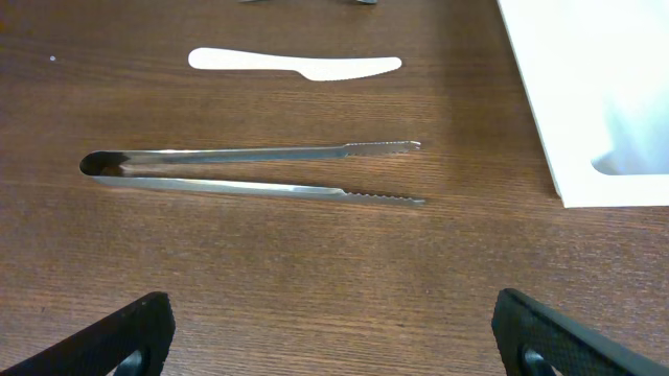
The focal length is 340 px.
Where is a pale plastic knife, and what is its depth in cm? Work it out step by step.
Position in the image: (321, 69)
Endpoints: (188, 60), (387, 71)
Span in pixels = sqrt((387 - 188)^2 + (71 - 60)^2) = 199 px
True span ≈ 16.9 cm
Distance from the camera = focal length * true span / span in pixels = 340 * 16.9 / 199 = 28.9 cm
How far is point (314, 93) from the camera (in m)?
0.257
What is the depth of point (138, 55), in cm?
29.8
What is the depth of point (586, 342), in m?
0.064
